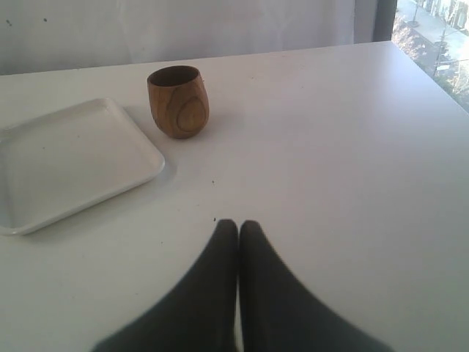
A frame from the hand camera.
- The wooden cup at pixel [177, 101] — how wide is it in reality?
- 78 mm
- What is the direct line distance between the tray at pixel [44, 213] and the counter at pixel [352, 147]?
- 361 mm
